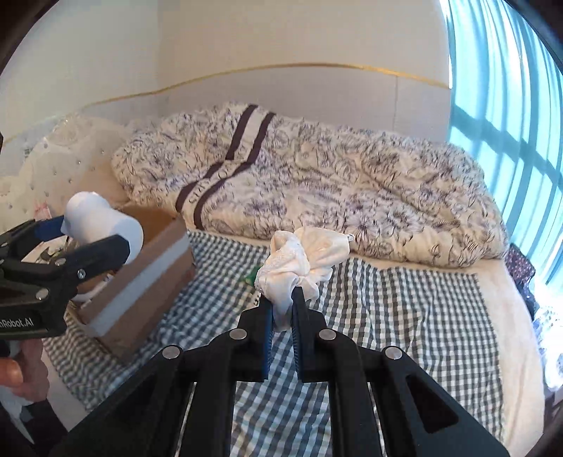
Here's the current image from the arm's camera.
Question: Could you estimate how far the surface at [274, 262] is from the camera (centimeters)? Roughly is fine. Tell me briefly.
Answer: 13 cm.

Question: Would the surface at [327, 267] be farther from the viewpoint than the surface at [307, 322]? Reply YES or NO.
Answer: YES

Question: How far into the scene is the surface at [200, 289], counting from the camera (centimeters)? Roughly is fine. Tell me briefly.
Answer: Approximately 41 cm.

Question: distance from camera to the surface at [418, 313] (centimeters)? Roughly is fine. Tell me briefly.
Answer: 32 cm or so.

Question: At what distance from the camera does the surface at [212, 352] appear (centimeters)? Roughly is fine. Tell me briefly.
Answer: About 6 cm.

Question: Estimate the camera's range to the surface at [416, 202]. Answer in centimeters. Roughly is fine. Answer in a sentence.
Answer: I'd say 50 cm.

